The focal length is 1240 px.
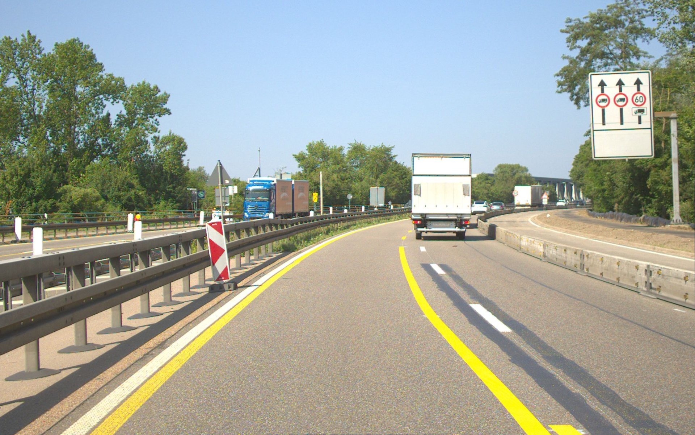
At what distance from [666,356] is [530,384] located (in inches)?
97.5

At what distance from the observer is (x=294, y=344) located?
43.0 ft

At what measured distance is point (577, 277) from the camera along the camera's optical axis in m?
24.5

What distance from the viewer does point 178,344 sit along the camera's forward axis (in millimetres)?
12837

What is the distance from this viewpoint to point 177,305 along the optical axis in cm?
1867

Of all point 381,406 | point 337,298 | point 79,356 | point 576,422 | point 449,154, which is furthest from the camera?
point 449,154

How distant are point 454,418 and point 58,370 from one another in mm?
4192

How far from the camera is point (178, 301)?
62.5 ft

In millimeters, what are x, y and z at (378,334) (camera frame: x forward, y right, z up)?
(14079, 379, -1361)

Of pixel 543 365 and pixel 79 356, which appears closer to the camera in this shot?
pixel 543 365

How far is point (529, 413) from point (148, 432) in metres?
2.70

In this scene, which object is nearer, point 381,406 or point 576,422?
point 576,422

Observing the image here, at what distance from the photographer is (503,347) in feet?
42.0

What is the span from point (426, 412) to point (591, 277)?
53.4 ft

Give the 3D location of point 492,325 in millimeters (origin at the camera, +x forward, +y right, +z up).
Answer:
(14931, 1770, -1341)

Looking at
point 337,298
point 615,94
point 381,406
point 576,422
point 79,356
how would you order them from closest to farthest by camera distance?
1. point 576,422
2. point 381,406
3. point 79,356
4. point 337,298
5. point 615,94

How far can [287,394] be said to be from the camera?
31.8 ft

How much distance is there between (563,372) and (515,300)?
25.9 feet

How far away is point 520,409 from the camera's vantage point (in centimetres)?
903

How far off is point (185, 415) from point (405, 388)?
2094 mm

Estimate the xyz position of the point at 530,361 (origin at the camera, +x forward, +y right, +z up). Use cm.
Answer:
(1195, 179, -142)

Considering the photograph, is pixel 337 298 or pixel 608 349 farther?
pixel 337 298

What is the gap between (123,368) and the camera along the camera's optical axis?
36.4ft
